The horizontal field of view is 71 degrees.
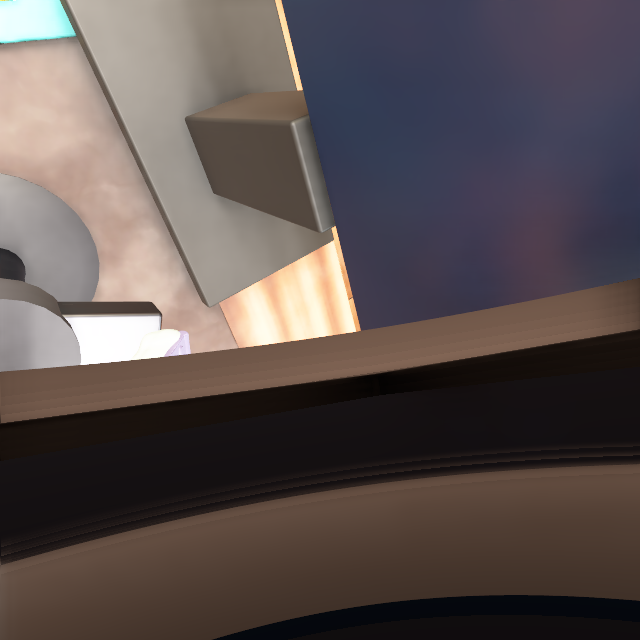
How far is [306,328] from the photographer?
1.432 ft

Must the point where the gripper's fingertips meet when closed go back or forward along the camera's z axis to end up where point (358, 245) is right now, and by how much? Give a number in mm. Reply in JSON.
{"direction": "forward", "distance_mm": 53}

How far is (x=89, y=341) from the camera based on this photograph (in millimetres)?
188

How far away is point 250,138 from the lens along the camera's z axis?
0.21 metres

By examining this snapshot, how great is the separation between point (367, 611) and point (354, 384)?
4.45 inches

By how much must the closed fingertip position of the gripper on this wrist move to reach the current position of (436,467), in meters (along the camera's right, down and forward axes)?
(0.003, -0.011, -0.119)

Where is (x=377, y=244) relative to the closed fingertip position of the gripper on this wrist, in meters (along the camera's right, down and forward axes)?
(0.021, -0.048, 0.040)

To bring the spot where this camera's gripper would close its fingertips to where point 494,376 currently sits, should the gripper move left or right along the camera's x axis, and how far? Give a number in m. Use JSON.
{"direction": "right", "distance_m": 0.037}

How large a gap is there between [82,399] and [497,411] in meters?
0.04

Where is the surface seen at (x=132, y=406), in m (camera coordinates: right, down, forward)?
(-0.039, 0.018, 0.093)

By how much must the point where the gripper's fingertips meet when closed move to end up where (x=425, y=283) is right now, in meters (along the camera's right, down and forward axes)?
(0.037, -0.031, 0.027)

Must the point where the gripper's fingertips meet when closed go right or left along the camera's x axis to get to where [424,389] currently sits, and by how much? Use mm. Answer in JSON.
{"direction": "right", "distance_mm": 25}

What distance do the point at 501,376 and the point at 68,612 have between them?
96 mm

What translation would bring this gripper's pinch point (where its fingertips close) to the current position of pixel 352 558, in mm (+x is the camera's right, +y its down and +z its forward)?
(-1, -6, -117)

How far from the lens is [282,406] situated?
0.376 ft

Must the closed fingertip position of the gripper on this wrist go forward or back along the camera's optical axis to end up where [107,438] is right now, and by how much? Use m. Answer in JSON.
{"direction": "back", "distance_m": 0.049}

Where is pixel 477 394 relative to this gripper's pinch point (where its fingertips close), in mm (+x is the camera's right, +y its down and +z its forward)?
(21, -6, -71)

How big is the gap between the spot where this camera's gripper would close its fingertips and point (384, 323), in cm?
7.6

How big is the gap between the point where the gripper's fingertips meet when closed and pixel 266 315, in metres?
0.27

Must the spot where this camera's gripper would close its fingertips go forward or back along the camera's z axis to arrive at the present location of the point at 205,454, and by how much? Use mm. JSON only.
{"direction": "back", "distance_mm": 99}
